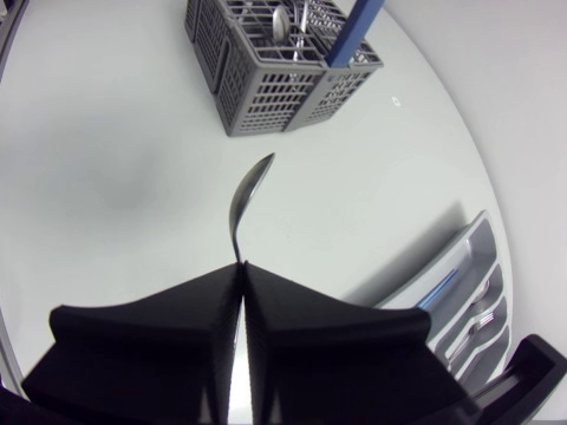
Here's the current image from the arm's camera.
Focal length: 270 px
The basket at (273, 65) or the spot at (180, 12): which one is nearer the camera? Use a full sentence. Measured from the camera, the closer of the basket at (273, 65) and the spot at (180, 12) is the basket at (273, 65).
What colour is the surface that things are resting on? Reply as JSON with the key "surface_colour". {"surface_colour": "white"}
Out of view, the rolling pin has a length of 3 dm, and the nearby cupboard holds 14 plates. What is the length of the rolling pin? The rolling pin is 3 dm long.
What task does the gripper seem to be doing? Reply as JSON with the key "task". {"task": "sorting cutlery"}
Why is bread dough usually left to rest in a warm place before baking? The warmth helps the yeast make gas, so the dough rises.
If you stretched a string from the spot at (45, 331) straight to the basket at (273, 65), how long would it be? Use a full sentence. The distance of the spot at (45, 331) from the basket at (273, 65) is about 313mm.
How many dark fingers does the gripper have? Two fingers.
